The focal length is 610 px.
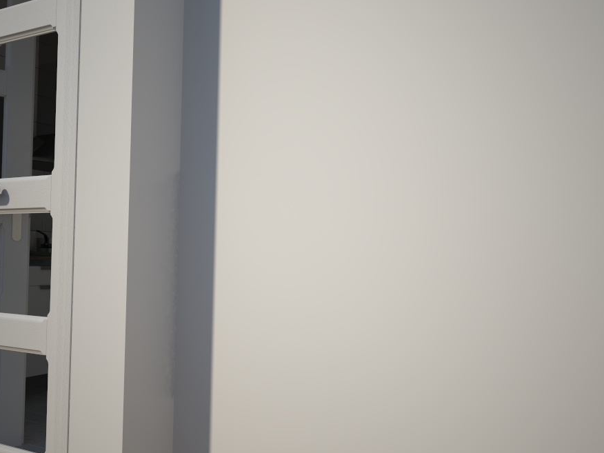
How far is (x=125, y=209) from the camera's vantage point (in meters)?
1.63

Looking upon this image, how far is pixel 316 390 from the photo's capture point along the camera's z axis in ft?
5.14

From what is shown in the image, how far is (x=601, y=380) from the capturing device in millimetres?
1269

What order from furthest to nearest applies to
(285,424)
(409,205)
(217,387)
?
(217,387), (285,424), (409,205)

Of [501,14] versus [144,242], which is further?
[144,242]

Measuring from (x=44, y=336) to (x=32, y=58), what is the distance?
4.96 feet

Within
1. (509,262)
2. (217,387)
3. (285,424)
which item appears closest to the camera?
(509,262)

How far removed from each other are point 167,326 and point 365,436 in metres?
0.65

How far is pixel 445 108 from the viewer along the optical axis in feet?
4.78

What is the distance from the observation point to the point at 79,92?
1742 mm

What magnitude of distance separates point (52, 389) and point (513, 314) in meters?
1.33

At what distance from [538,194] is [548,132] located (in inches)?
5.4

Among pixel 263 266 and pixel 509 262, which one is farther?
pixel 263 266

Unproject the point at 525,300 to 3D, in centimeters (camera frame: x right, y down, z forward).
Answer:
(49, 16, 135)

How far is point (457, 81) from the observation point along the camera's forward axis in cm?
145

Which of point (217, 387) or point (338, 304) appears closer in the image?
point (338, 304)

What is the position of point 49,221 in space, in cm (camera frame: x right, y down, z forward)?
(-184, -4, 439)

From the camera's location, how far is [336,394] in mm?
1541

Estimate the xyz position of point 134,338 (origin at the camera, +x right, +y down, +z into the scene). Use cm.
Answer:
(-45, 31, 164)

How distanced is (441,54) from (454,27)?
0.07 m

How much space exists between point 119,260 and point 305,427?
66cm

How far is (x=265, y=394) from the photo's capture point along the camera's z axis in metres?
1.64

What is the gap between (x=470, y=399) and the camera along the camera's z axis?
139cm
